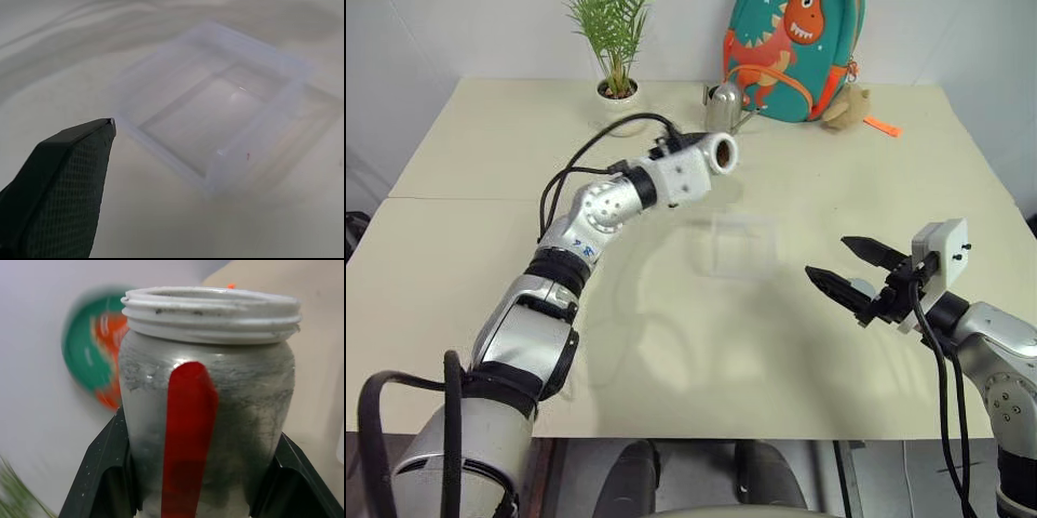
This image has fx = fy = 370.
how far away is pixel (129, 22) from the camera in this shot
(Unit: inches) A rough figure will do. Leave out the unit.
16
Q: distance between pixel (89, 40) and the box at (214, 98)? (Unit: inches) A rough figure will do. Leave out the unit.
7
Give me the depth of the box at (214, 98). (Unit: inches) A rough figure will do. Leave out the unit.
12
